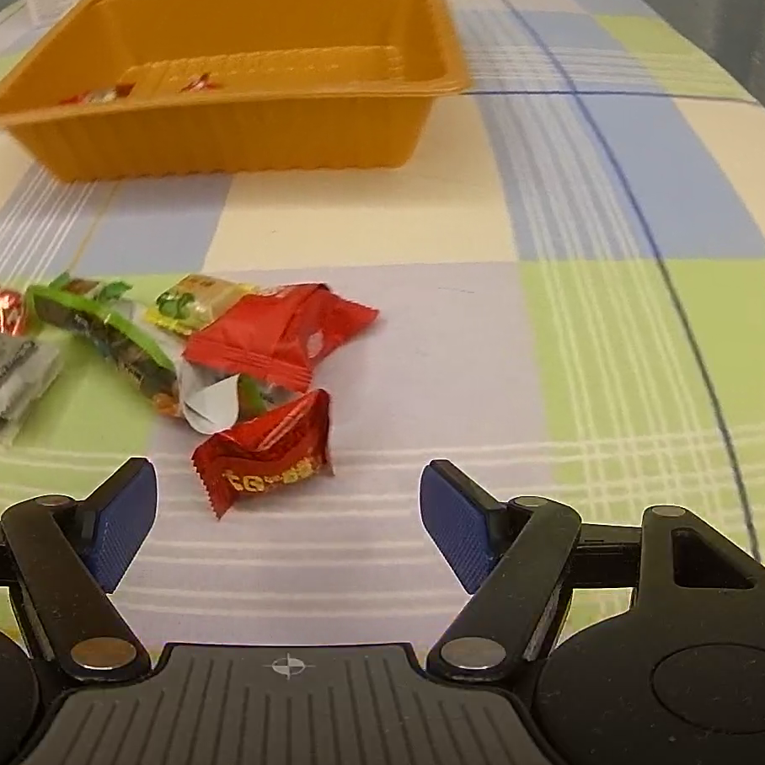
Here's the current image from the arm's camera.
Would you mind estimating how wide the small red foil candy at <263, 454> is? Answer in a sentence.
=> The width of the small red foil candy at <263, 454> is 2.3 cm.
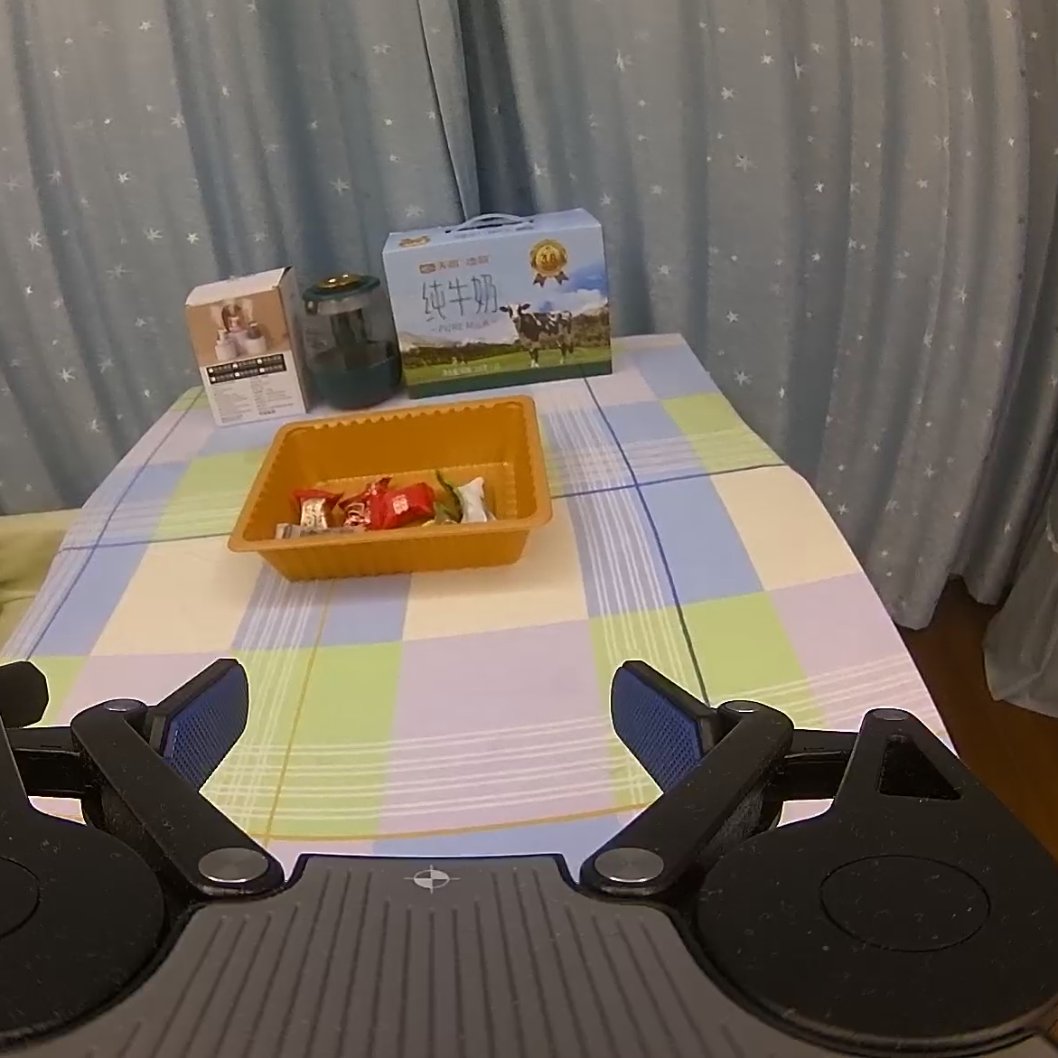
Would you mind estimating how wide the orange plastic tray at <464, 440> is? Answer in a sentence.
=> The width of the orange plastic tray at <464, 440> is 27.2 cm.
